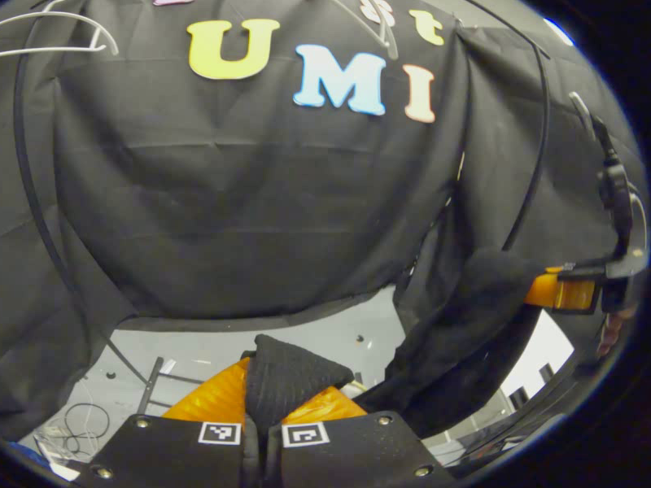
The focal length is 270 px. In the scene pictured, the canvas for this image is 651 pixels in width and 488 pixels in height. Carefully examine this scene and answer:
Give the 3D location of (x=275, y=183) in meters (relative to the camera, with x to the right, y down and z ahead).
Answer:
(-0.172, -0.244, 0.884)

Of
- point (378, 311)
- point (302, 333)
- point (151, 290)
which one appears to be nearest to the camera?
point (151, 290)

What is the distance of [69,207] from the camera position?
599 millimetres

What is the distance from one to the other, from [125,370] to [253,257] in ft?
2.815

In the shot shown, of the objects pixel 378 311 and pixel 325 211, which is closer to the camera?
pixel 325 211

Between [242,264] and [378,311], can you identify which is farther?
[378,311]

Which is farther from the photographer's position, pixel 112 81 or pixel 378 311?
pixel 378 311

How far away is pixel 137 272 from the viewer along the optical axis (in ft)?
2.778

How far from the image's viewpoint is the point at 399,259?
1.399 m

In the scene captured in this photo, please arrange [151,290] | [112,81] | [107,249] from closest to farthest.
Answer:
1. [112,81]
2. [107,249]
3. [151,290]

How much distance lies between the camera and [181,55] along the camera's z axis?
54.0 cm

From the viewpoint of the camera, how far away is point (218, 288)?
1031 millimetres

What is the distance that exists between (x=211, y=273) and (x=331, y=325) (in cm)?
70.5

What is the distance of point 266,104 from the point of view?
73.9cm

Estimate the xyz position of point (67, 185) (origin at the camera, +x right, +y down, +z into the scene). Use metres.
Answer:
(-0.904, -0.236, 0.557)

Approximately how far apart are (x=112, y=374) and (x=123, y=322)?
12.68 inches

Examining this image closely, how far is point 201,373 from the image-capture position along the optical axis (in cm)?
90.7

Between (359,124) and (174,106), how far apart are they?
0.674 meters

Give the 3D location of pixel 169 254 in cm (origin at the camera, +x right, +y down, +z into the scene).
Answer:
(-58.8, 5.5, 86.1)

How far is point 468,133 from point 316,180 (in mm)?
897

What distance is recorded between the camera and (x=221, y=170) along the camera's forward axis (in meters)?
0.789

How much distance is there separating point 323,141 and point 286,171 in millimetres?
186

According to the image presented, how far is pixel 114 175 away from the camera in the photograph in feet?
2.089
